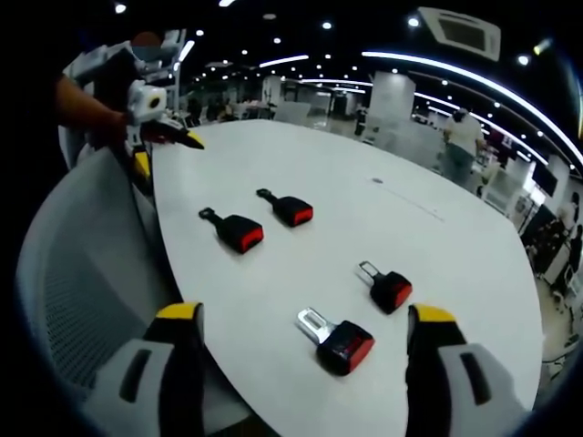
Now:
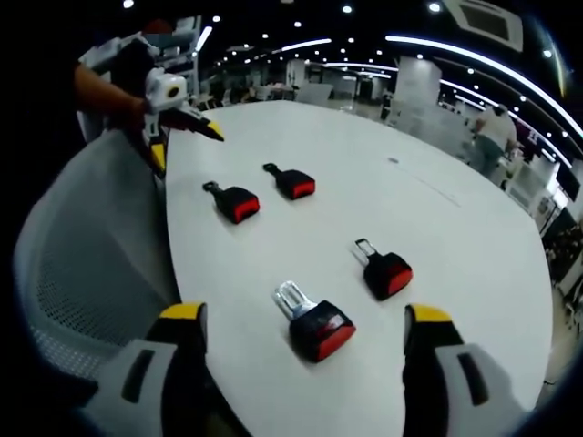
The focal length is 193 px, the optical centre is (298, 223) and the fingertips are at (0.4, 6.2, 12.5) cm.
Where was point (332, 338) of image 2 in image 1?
[357, 352]
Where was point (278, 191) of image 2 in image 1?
[276, 218]
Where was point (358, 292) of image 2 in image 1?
[368, 309]
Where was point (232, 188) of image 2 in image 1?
[232, 217]
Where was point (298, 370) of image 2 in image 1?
[328, 384]
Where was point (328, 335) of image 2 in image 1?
[354, 350]
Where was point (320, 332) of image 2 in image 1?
[347, 348]
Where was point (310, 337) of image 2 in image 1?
[338, 354]
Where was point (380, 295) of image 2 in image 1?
[387, 309]
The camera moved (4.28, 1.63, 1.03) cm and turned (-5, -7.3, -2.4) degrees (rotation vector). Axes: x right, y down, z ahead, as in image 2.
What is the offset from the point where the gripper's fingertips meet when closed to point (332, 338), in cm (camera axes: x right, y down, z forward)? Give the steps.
In image 1: (357, 352)
Lens distortion: too large to triangulate
Depth by eye ≈ 13.9 cm
Right of the camera ≈ 2.8 cm
Down from the camera ≈ 9.5 cm
From the fingertips = (right, down, depth) − fingertips = (2.8, 9.5, 13.9) − (0.4, 6.2, 12.5) = (2.4, 3.3, 1.4) cm
Would closing now pinch that exact spot? no
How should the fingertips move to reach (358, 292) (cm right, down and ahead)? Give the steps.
In image 1: (368, 309)
Lens distortion: too large to triangulate
Depth by eye ≈ 20.1 cm
Right of the camera ≈ 6.8 cm
Down from the camera ≈ 7.8 cm
From the fingertips = (right, down, depth) − fingertips = (6.8, 7.8, 20.1) − (0.4, 6.2, 12.5) = (6.4, 1.6, 7.6) cm
Would closing now pinch that exact spot? no
